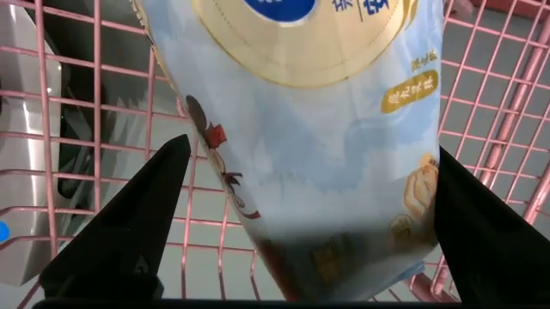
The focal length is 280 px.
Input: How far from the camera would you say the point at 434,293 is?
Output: about 27.3 cm
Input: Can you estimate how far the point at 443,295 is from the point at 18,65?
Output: about 69.1 cm
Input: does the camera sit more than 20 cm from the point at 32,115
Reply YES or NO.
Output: YES
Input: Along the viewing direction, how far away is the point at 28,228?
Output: about 56.8 cm
